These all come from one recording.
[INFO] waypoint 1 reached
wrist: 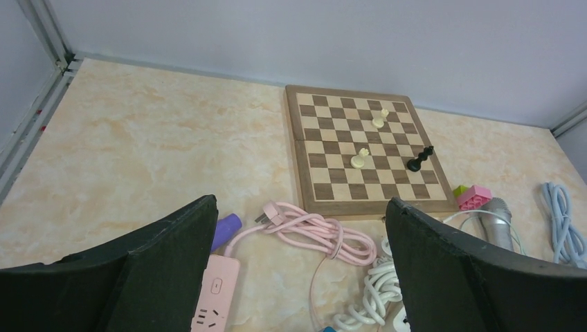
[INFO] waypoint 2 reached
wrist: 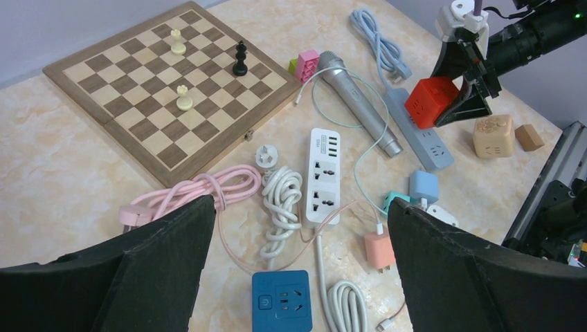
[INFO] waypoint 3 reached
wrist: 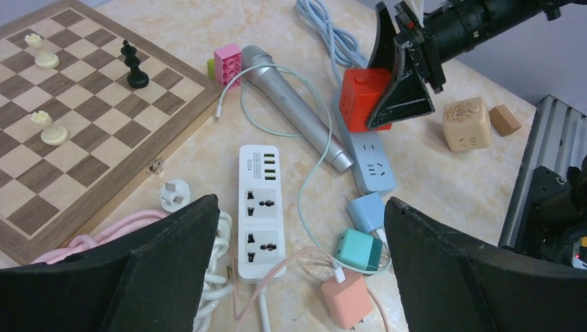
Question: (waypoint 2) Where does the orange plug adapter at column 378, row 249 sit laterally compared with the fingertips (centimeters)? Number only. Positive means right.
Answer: 10.8

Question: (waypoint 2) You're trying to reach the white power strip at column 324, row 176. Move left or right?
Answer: right

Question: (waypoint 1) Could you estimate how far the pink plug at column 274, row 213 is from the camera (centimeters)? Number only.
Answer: 41.0

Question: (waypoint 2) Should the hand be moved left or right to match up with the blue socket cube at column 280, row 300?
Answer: left

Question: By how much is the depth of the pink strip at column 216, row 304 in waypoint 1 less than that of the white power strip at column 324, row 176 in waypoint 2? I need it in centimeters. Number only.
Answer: 9.1

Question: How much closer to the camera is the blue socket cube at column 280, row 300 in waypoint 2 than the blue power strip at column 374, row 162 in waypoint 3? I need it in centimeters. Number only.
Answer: 10.0

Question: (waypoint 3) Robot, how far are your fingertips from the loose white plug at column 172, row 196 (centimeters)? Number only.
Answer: 20.2

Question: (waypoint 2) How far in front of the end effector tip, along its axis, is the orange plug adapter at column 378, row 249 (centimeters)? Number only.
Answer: 9.2

